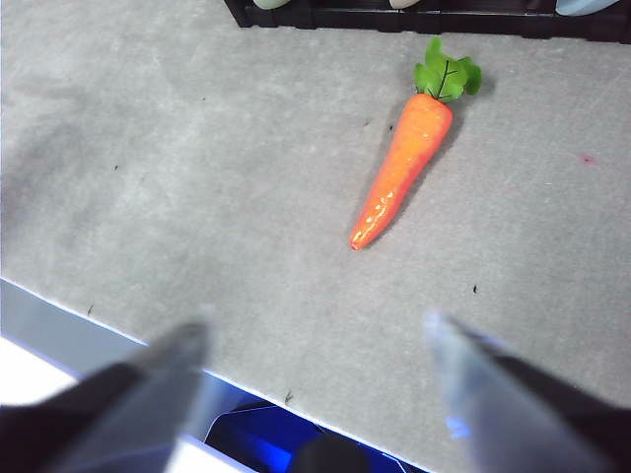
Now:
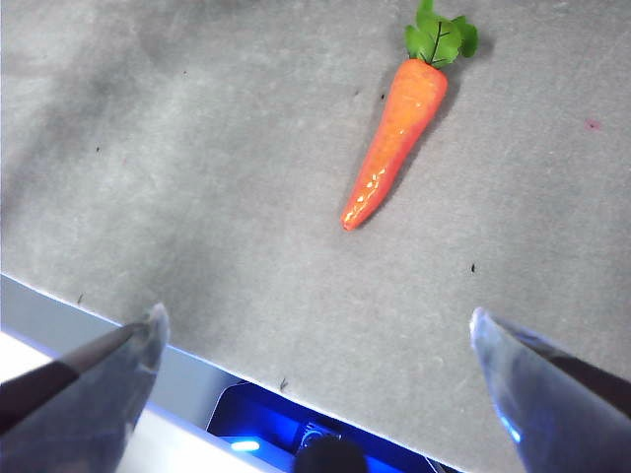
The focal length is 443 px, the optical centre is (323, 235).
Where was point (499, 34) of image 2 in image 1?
[500, 75]
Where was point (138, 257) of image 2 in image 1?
[150, 271]
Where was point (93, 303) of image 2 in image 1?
[102, 313]
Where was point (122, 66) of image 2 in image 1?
[144, 91]
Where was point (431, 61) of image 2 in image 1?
[438, 96]
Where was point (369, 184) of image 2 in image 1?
[377, 206]
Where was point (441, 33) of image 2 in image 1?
[448, 72]
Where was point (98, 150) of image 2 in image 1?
[116, 168]
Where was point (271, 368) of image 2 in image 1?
[277, 381]
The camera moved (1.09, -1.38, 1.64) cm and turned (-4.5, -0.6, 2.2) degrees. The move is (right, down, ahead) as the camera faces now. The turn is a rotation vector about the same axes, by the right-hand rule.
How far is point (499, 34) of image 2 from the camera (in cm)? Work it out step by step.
Match in image 1: (500, 75)
Lens distortion: small
Corrected for the turn = (500, 75) rotated by (4.5, 0.6, -2.2) degrees = (504, 27)
Shift in y = 27 − 34 = -7 px, too small to triangulate
Estimated depth ≈ 36.2 cm
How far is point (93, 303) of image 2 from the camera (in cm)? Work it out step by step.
Match in image 1: (102, 313)
Lens distortion: small
Corrected for the turn = (102, 313) rotated by (4.5, 0.6, -2.2) degrees = (113, 285)
Shift in x = 113 − 93 = 20 px
Pixels from centre = 113 − 323 = -210 px
Depth = (focal length × move right − pixels from centre × move ahead) ÷ shift = (443 × 1.09 − (-210) × 1.64) ÷ 20 = (482.87 − (-344.4)) ÷ 20 = 827.27 ÷ 20 = 41.4 cm
